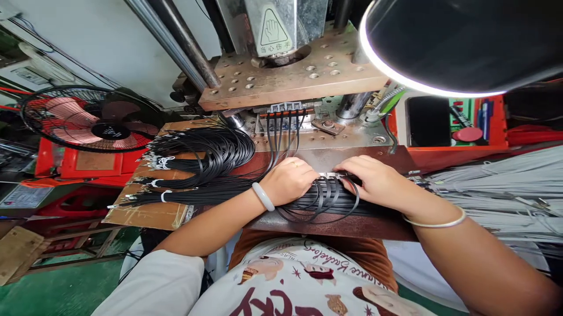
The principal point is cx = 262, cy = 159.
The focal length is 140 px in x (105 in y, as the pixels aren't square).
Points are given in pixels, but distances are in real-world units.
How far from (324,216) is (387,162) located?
0.20 metres

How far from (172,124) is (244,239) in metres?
0.57

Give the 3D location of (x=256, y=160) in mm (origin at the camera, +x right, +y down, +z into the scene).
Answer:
(-16, 3, 352)

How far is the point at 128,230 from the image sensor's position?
51.51 inches

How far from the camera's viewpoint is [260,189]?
9.05 inches

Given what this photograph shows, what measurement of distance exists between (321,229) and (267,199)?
133mm

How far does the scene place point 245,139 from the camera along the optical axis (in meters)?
0.37

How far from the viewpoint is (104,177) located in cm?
73.9

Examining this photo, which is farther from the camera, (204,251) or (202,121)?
(202,121)

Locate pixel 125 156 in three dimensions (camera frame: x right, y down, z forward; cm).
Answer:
(-79.5, -2.3, 79.6)

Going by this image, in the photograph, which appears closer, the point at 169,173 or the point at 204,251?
the point at 204,251

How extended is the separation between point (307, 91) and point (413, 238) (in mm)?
343

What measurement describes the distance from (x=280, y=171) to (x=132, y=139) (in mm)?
716

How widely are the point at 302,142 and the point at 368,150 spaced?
0.474 feet

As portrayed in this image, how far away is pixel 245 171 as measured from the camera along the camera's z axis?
339mm

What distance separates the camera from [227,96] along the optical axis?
201 millimetres

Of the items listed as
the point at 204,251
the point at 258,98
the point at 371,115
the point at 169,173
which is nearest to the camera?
the point at 258,98

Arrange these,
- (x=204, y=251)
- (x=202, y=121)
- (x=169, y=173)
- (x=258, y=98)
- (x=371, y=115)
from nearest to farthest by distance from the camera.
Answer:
1. (x=258, y=98)
2. (x=204, y=251)
3. (x=371, y=115)
4. (x=169, y=173)
5. (x=202, y=121)

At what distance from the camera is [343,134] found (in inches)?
13.39

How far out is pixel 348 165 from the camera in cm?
23.3

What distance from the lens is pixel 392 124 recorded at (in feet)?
1.10

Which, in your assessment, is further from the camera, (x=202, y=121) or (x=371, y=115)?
(x=202, y=121)

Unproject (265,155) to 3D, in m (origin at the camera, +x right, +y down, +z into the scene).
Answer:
(0.006, -0.015, 0.357)
